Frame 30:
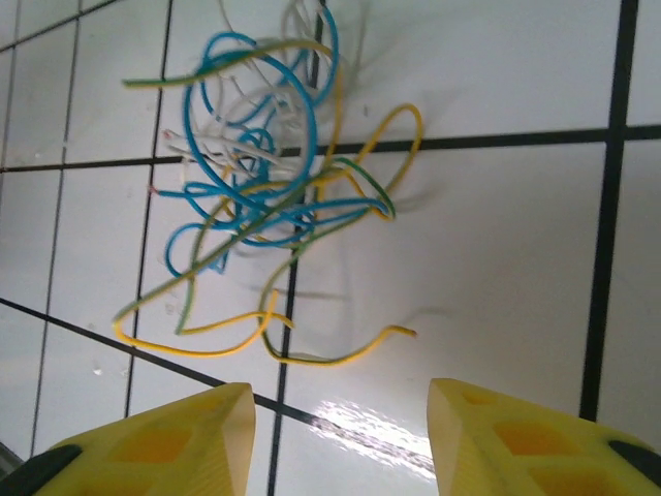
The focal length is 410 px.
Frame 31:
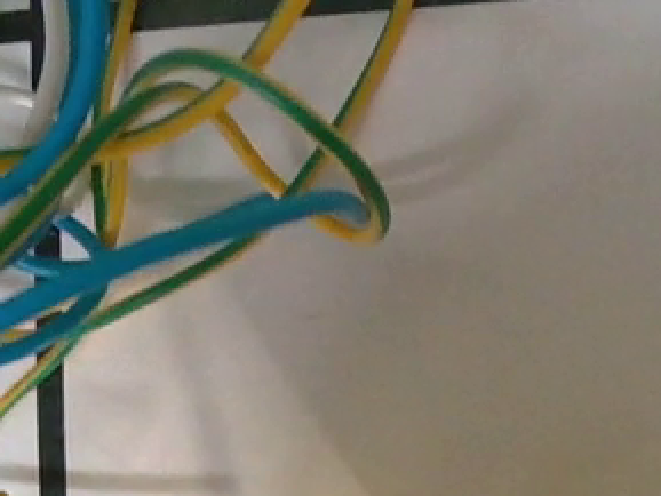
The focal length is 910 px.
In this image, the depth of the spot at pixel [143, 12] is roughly 106 mm.
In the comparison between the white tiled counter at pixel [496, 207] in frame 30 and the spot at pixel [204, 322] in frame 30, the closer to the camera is the white tiled counter at pixel [496, 207] in frame 30.
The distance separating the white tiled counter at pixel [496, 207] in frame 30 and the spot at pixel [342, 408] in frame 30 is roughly 84 mm.
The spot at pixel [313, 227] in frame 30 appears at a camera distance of 151 mm.
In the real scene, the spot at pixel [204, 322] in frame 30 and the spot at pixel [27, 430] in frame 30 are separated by 192 mm, point to point.
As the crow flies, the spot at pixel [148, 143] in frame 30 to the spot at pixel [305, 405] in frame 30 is 158 mm.
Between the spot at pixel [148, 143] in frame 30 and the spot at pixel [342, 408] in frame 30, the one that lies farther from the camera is the spot at pixel [148, 143] in frame 30.
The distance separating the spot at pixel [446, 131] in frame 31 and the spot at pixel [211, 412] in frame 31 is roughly 42 mm.
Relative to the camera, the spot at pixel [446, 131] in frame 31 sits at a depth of 95 mm.
